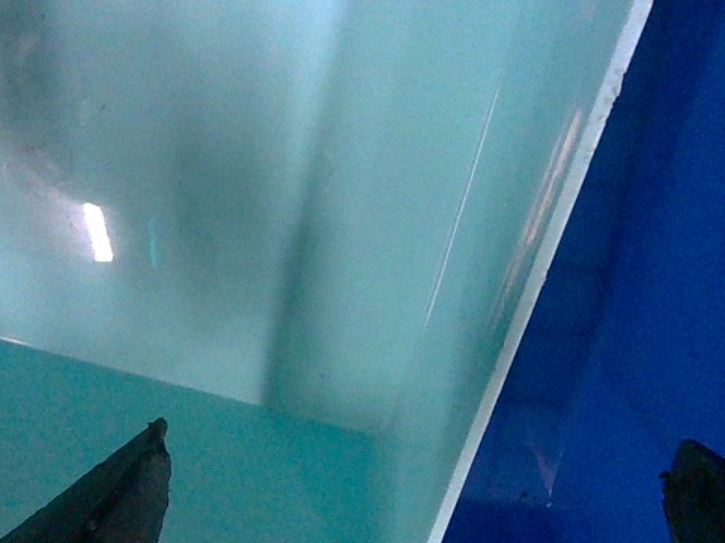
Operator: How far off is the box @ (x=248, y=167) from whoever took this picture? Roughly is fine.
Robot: 0.23 m
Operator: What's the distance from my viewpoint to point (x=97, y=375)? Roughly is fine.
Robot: 0.25 m
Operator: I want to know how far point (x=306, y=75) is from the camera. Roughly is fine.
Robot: 0.21 m
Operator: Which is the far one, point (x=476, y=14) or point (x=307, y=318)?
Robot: point (x=307, y=318)
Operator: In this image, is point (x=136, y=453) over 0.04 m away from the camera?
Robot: yes
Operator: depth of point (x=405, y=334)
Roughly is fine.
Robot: 0.25 m
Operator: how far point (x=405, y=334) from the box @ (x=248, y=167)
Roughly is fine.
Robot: 0.09 m
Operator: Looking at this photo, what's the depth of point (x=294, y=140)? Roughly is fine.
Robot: 0.22 m
